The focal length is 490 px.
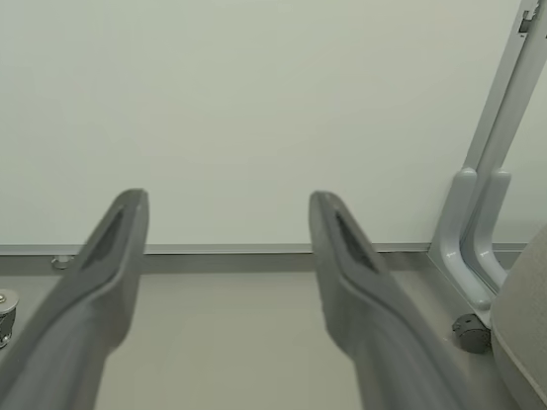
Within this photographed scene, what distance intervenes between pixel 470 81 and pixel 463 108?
4.3 centimetres

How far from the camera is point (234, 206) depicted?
31.22 inches

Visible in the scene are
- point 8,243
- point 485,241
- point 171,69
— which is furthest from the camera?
point 485,241

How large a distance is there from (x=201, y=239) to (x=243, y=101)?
0.820 feet

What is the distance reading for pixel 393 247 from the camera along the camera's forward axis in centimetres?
91.9

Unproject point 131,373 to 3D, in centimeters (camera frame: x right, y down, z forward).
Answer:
(-19.8, 23.6, 67.1)

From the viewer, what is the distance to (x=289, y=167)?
0.778 meters

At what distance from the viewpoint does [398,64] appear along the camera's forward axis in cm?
72.8

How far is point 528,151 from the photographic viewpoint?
875 millimetres

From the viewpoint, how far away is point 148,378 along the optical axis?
0.671m

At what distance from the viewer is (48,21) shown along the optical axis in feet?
1.883

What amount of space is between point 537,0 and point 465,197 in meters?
0.322

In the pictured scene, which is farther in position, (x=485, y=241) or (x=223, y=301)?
(x=485, y=241)

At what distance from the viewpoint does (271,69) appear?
0.685 metres

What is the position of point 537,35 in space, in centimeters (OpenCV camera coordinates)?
(39.6, -25.7, 76.3)

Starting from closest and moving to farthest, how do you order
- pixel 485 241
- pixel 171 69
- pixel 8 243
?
pixel 171 69
pixel 8 243
pixel 485 241

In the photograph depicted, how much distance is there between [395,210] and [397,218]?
1.9 centimetres

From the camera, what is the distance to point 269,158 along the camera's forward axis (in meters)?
0.761

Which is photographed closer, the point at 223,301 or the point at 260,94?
the point at 260,94

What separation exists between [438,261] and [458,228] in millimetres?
67

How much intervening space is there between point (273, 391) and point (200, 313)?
0.176m

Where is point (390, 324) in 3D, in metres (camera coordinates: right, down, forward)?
(0.018, 0.019, 0.080)

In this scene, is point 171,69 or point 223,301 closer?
point 171,69
